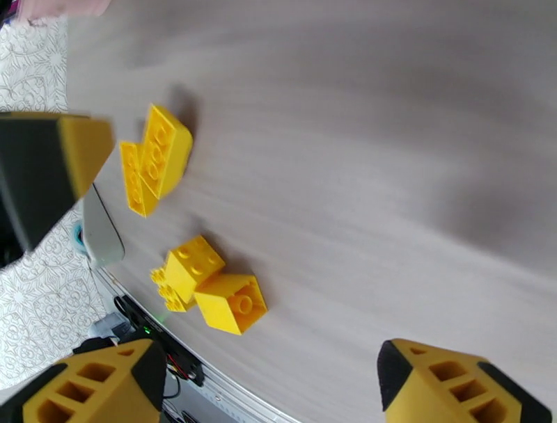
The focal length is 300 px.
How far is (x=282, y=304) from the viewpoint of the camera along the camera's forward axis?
200 millimetres

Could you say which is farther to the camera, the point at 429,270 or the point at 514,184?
the point at 429,270

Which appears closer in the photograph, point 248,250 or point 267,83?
point 267,83

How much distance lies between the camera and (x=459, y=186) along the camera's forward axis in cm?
10.7

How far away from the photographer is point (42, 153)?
80 millimetres

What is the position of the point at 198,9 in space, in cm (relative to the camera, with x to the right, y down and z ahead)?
(-5.2, -13.6, 15.2)

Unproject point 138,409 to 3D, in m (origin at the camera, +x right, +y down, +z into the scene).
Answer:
(-0.041, 0.058, 0.064)

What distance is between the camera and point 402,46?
10.0 centimetres

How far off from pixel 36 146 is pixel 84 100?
0.317 meters

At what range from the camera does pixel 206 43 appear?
15.9 cm

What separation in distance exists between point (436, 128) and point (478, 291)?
0.267 feet

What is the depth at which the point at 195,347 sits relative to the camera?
1.077ft

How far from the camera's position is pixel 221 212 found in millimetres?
204

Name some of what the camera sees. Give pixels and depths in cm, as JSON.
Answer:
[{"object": "bricks", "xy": [166, 149], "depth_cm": 18.7}]

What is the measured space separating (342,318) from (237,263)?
0.086 metres

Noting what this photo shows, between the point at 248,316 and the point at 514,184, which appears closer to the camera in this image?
the point at 514,184

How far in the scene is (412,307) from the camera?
13.9 centimetres

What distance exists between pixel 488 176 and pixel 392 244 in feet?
0.195
